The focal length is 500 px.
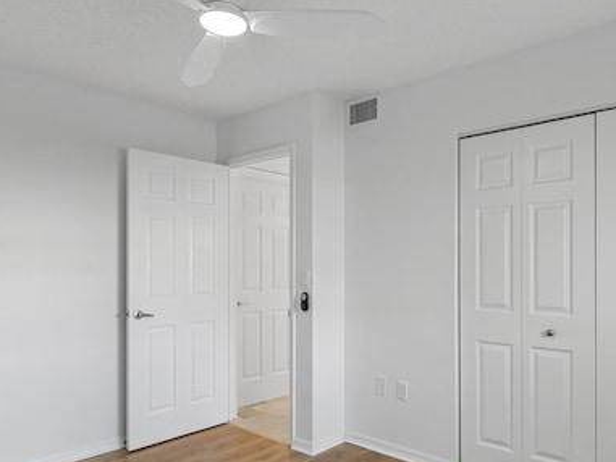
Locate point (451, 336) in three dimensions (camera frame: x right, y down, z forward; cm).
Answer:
(87, 64, 290)

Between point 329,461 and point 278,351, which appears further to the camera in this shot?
point 278,351

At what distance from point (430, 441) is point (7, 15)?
3.19m

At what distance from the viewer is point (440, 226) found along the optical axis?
2.99 meters

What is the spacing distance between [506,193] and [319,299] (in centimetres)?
141

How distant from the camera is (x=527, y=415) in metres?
2.55

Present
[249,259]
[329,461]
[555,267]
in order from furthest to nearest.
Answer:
[249,259], [329,461], [555,267]

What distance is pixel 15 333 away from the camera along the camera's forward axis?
3.13 meters

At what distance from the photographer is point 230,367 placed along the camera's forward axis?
158 inches

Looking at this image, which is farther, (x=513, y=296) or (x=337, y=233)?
(x=337, y=233)

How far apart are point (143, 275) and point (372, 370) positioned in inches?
67.4

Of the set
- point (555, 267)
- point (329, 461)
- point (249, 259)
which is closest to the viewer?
point (555, 267)

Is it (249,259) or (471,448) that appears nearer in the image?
(471,448)

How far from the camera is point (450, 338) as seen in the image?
291 cm

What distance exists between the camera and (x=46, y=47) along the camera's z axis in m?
2.95

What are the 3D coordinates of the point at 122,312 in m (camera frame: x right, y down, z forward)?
(-1.29, 0.58, 3.60)

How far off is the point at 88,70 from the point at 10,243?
1.13m

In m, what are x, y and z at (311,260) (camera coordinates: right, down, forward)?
(0.03, 0.21, 3.39)

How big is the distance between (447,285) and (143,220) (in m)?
2.11

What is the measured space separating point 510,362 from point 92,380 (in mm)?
2699

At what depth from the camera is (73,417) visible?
3.33 m

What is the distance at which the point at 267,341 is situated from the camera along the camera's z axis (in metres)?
4.74

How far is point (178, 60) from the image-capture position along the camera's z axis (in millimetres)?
3052
